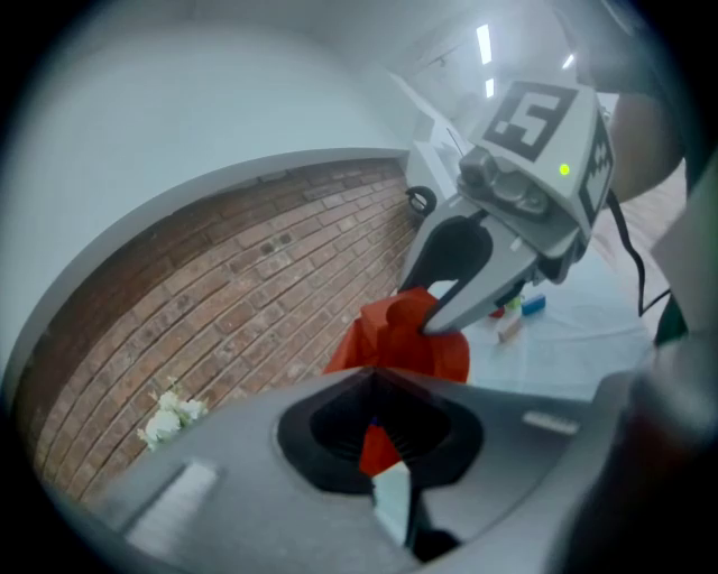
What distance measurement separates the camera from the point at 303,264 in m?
0.563

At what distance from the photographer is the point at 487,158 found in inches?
3.12

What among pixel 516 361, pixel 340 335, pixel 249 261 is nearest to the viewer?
pixel 516 361

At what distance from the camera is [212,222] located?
0.384 m

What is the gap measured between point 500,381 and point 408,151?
135.4 centimetres

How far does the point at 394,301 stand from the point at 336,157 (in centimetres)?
78.0

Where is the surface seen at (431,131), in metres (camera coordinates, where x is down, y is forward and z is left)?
(-1.258, 1.056, -0.539)

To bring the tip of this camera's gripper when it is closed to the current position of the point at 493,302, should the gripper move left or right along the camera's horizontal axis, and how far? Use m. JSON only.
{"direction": "right", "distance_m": 0.074}

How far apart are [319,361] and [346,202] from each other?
0.672 meters

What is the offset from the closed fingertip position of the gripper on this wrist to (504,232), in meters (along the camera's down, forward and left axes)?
(-0.087, -0.021, -0.081)

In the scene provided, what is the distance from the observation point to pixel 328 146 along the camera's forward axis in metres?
0.531

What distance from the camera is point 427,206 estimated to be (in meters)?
0.857

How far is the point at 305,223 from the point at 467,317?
0.617m

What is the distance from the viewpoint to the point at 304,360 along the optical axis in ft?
1.674

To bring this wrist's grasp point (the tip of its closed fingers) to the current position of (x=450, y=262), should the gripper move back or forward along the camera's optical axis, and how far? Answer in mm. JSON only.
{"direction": "forward", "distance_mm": 45}

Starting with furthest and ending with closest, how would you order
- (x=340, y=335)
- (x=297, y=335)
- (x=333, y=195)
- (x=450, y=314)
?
1. (x=333, y=195)
2. (x=340, y=335)
3. (x=297, y=335)
4. (x=450, y=314)

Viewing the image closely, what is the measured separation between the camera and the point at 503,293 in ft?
0.288

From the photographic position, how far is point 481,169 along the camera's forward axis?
0.276 feet

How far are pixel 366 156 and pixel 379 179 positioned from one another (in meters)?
0.170

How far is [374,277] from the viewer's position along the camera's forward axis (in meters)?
0.766

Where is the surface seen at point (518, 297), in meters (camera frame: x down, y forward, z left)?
(0.032, 0.335, -0.379)

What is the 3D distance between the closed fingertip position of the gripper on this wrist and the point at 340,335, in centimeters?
52.7

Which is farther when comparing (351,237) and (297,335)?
(351,237)

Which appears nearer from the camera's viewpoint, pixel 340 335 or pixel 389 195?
pixel 340 335

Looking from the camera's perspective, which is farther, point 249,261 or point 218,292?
point 249,261

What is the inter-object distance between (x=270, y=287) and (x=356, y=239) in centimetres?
41.0

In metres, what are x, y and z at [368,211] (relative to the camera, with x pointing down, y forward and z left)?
(-0.370, 0.813, -0.015)
